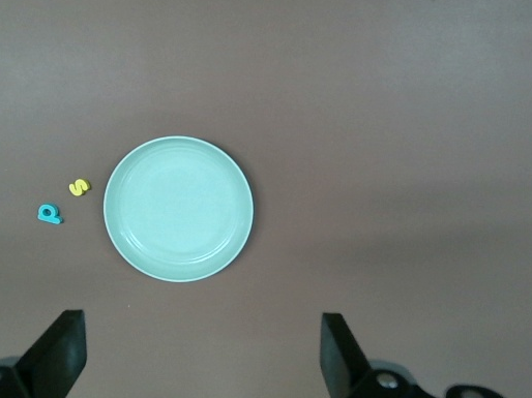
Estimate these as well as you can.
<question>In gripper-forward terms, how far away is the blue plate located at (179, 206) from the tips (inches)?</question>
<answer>15.3</answer>
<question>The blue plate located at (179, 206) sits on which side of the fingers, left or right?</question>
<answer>left</answer>
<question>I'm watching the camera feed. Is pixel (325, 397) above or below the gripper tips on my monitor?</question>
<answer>below</answer>
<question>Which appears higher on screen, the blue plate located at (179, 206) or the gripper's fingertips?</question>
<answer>the blue plate located at (179, 206)</answer>
